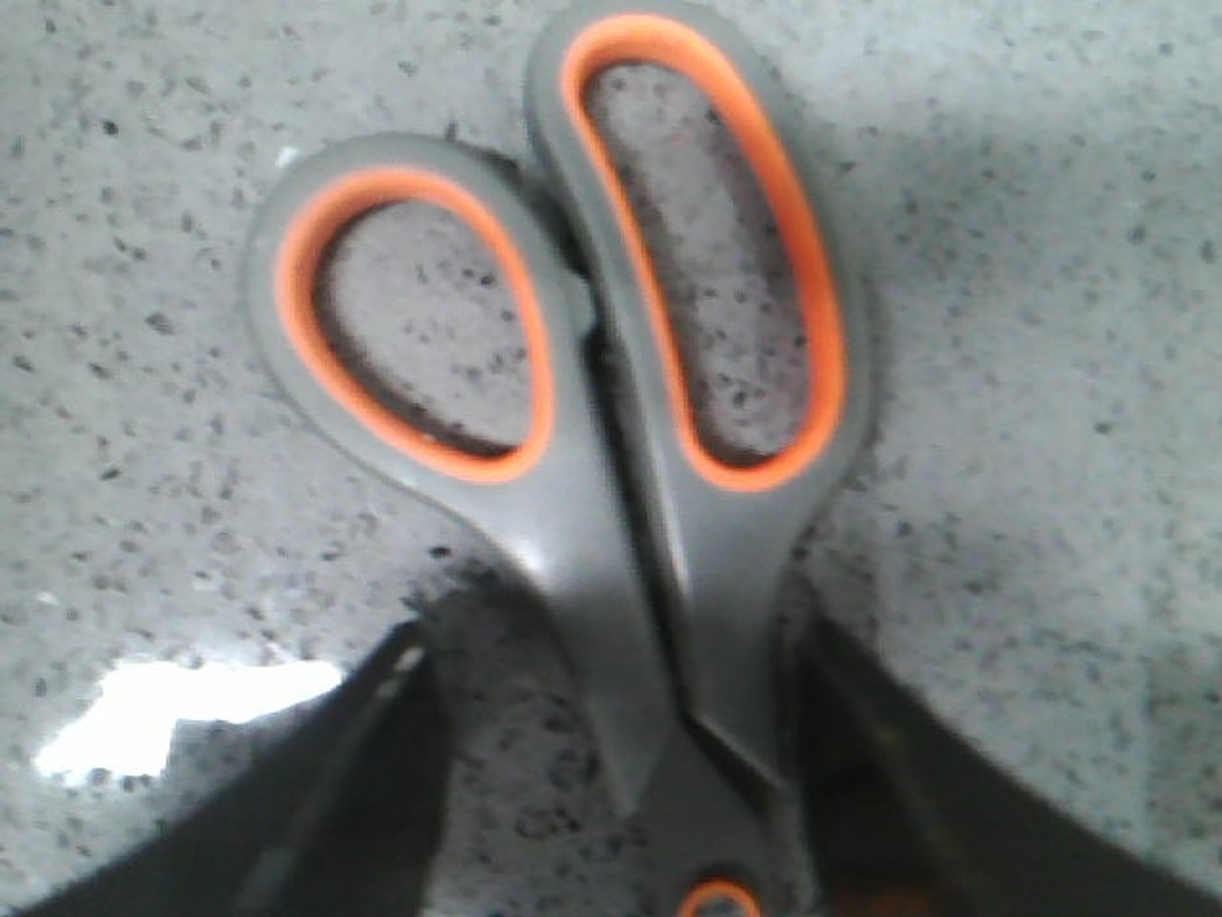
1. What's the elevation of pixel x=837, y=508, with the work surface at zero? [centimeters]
About 0.0 cm.
